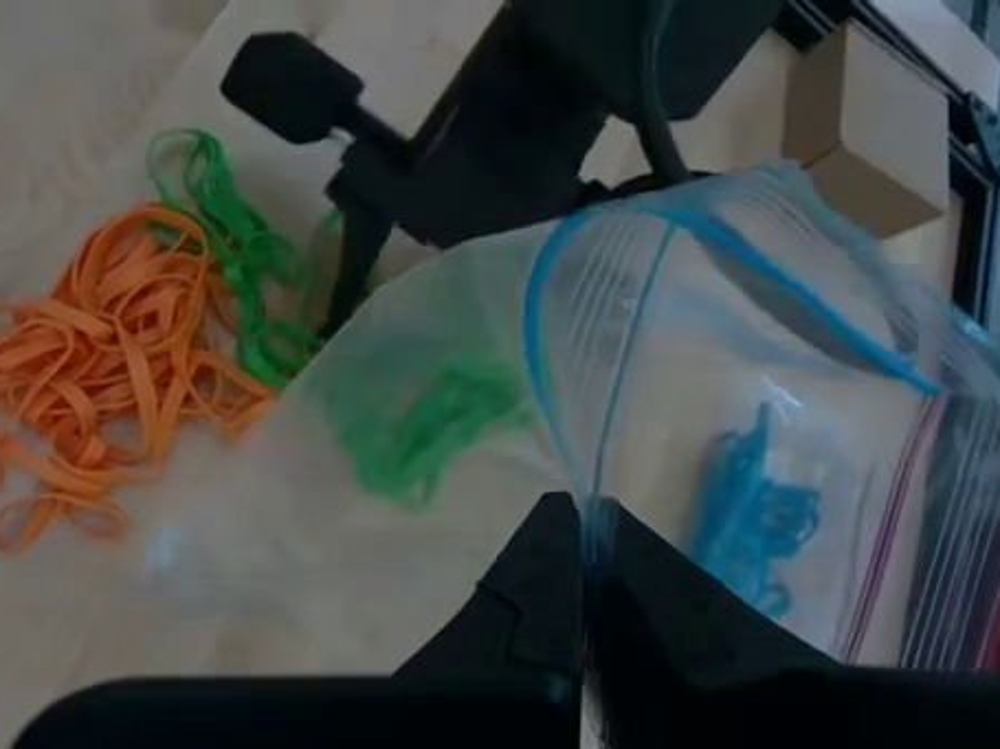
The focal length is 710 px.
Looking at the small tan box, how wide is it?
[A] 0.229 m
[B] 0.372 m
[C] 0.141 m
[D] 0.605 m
C
